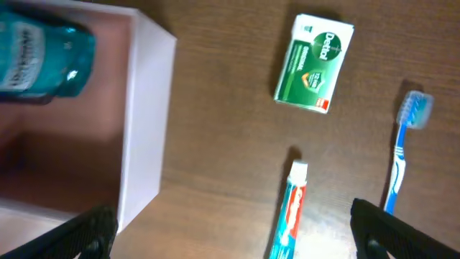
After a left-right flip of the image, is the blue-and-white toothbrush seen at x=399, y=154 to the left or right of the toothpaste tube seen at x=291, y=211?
Left.
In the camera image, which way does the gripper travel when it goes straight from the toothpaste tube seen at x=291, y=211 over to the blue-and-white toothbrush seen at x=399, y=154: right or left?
Right.
